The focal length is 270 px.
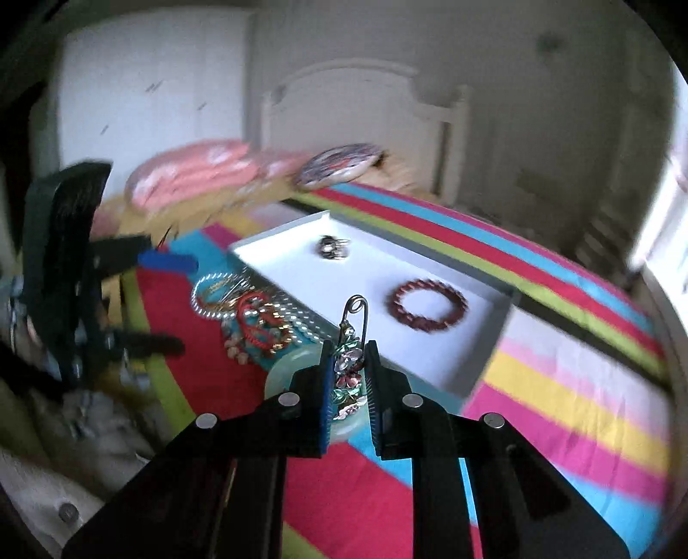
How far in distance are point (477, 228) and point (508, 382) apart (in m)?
0.36

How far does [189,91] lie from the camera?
57.17 inches

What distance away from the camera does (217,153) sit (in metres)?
1.12

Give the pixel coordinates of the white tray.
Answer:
(486, 344)

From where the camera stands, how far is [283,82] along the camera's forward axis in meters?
1.43

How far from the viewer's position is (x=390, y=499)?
12.0 centimetres

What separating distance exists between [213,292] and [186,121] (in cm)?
223.5

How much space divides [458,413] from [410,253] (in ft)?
0.71

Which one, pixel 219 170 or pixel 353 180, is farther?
pixel 219 170

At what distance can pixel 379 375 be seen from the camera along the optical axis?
0.326 feet

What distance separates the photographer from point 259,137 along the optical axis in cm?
188.8

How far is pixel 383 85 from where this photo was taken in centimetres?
105.3

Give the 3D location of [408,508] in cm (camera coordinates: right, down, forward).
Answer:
(3.8, 13.5, 11.4)

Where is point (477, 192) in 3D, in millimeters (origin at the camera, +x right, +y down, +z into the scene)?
(587, -408, 1031)

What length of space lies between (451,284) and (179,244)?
413 mm

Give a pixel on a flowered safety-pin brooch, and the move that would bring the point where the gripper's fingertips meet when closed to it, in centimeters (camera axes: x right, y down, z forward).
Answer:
(351, 366), offset (0.1, 0.3, -0.7)

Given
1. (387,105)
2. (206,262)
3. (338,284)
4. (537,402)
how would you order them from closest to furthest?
(537,402) → (338,284) → (206,262) → (387,105)

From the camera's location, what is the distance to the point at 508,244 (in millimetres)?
423
